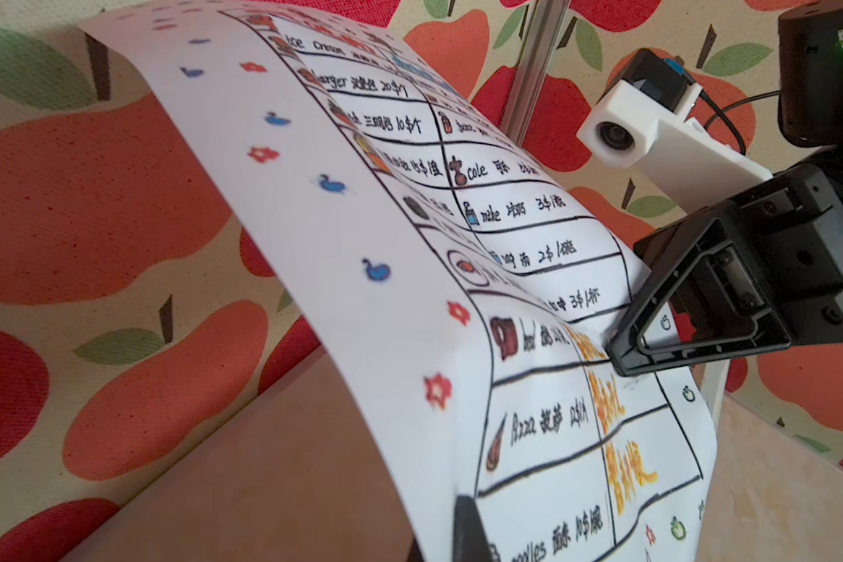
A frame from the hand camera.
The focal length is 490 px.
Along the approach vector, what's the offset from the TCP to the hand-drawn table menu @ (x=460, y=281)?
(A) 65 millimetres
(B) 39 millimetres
(B)
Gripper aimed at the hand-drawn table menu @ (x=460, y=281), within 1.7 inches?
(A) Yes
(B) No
(A)
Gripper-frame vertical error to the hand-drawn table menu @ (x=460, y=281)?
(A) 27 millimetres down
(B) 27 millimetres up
(B)
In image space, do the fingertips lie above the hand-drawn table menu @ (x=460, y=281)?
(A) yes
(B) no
(B)
